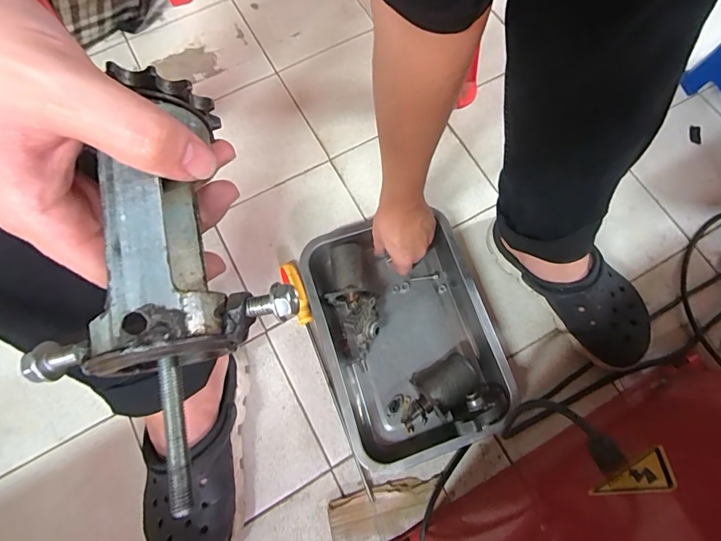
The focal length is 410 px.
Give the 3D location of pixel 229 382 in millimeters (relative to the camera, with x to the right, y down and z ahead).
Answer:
(-158, 137, 526)

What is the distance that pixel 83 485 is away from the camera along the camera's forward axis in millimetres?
555

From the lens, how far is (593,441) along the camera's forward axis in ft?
1.116

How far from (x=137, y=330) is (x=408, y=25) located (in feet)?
0.807

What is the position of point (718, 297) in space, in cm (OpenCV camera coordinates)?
(51.9, 4.0, 54.9)

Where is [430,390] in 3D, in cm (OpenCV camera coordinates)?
(8.7, 14.5, 49.5)

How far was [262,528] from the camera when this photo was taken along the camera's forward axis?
0.520 meters

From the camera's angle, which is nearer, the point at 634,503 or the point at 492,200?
the point at 634,503

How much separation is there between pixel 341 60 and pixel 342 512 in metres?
0.700

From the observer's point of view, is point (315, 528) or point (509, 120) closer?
point (509, 120)

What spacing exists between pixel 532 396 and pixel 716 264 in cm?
34.4

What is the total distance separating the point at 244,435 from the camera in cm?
54.2

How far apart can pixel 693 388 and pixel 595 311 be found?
16.4 cm

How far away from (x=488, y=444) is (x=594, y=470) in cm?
13.8

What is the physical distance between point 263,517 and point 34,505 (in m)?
0.291

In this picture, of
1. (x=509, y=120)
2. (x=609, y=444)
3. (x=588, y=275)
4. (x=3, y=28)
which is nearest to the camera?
(x=3, y=28)

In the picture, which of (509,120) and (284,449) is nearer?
(509,120)

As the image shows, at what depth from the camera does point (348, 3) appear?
0.776 meters

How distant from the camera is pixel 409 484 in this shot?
50.9 centimetres

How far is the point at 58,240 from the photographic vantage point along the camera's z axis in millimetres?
160

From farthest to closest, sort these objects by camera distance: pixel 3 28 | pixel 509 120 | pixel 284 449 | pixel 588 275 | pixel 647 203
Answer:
1. pixel 647 203
2. pixel 284 449
3. pixel 588 275
4. pixel 509 120
5. pixel 3 28

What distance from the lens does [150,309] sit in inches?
5.50

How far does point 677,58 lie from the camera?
279 millimetres
